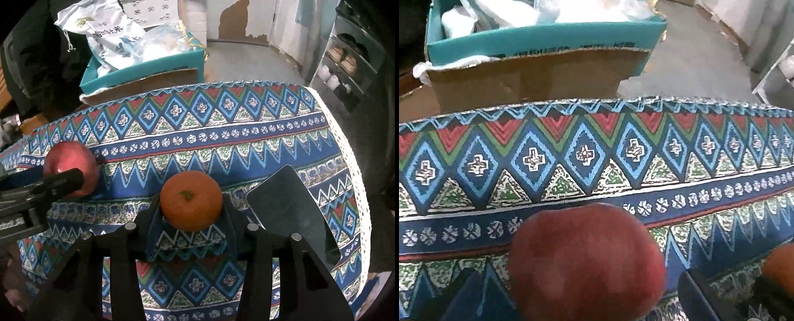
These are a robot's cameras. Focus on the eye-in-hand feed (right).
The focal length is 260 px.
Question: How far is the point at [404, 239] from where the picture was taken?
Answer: That's 12.0 centimeters.

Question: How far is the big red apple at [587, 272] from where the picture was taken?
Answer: That's 8.4 centimeters.

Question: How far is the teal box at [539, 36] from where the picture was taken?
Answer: That's 29.9 centimeters.

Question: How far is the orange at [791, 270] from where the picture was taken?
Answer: That's 11.5 centimeters.

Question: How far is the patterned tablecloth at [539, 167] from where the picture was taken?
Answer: That's 16.3 centimeters.

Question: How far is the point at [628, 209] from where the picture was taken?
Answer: That's 17.1 centimeters.

